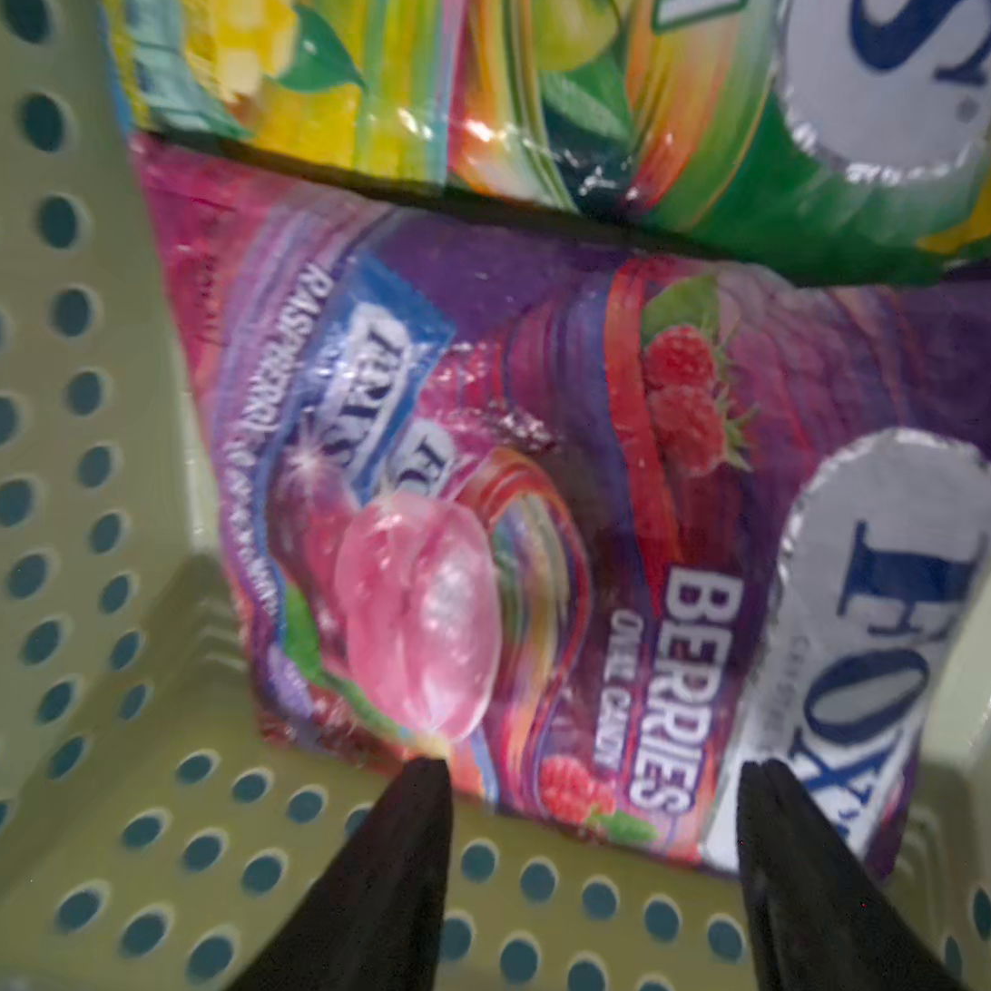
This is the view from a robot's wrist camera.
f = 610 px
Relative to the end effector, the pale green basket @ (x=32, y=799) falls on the left.
